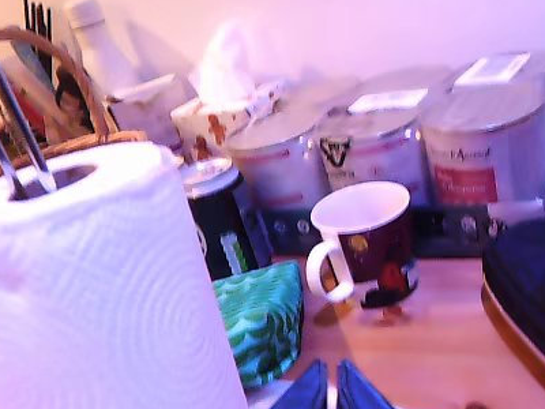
The camera sees the roll at pixel (81, 314) at a depth of 22 cm.
Of the mug at pixel (361, 240) and the surface at (222, 127), the one in front from the camera's view is the mug at pixel (361, 240).
The roll at pixel (81, 314) lies at a distance from the mug at pixel (361, 240) of about 28 cm.
Along the camera's viewing axis, the surface at (517, 182) is 48 cm out.
Looking through the camera, the surface at (6, 325) is about 22 cm away.
The camera is separated from the surface at (526, 398) by 36 cm.
Of the pair the surface at (57, 269) and the surface at (414, 349), the one farther out is the surface at (414, 349).
In this image, the depth of the surface at (318, 393) is roughly 11 cm.
